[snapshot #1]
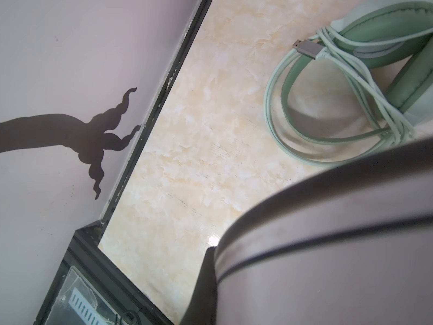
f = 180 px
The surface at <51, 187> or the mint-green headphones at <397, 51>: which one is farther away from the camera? The surface at <51, 187>
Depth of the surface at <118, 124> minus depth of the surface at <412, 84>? 8.2 inches
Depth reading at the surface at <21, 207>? 12.2 inches
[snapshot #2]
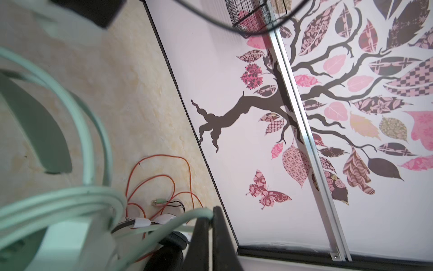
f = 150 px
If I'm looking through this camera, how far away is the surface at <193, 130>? 27.8 inches
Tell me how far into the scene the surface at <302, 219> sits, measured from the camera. 24.9 inches
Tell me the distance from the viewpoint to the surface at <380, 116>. 17.4 inches
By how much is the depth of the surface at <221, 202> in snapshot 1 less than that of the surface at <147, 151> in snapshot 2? 5.1 inches
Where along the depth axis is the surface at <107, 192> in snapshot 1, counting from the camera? 17.7 inches
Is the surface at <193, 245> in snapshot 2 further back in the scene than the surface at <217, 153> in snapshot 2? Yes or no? No
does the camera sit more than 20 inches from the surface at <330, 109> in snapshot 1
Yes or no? No
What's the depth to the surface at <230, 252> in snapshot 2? 2.4 inches
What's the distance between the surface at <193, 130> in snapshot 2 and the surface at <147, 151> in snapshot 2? 11.0 inches
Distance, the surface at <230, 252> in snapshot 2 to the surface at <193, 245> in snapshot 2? 0.6 inches
